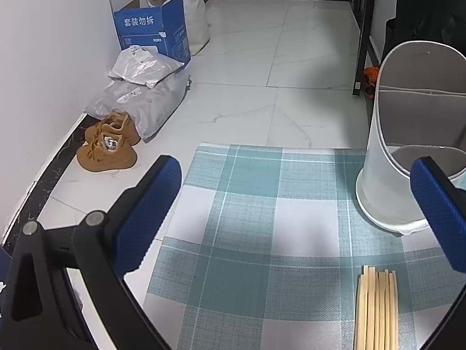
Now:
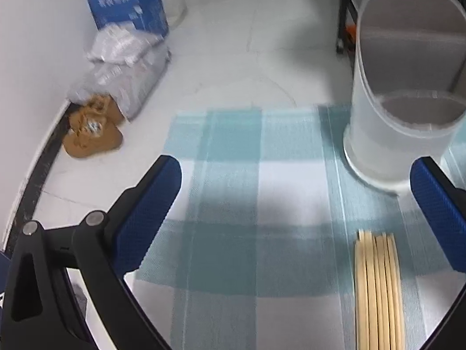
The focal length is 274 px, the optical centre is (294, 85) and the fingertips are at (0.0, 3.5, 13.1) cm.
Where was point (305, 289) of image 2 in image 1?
[310, 315]
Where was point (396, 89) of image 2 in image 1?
[408, 144]
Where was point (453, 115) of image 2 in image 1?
[459, 167]
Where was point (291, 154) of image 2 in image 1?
[306, 193]
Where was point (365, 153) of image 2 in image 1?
[376, 196]
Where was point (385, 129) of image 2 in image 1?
[395, 174]
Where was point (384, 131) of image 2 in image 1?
[394, 177]
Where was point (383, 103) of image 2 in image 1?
[394, 153]
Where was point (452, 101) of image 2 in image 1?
[458, 152]
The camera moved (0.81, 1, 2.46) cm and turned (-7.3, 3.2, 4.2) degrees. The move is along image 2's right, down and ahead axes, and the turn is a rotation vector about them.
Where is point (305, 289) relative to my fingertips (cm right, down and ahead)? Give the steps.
In image 1: (310, 315)
Lens distortion: too large to triangulate
Depth ≈ 18.4 cm
Right of the camera ≈ 1.0 cm
Down from the camera ≈ 17.3 cm
Offset = (right, down, depth) - fingertips = (1.0, 17.3, 18.4) - (0.0, 3.5, 13.1) = (1.0, 13.8, 5.3) cm
Is that point where the fingertips would close? no
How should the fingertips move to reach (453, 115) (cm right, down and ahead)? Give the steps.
In image 1: (459, 167)
Lens distortion: too large to triangulate
Depth ≈ 19.3 cm
Right of the camera ≈ 12.9 cm
Down from the camera ≈ 2.5 cm
Offset = (right, down, depth) - fingertips = (12.9, 2.5, 19.3) - (0.0, 3.5, 13.1) = (12.9, -1.0, 6.2) cm
Is that point where the fingertips would close? no
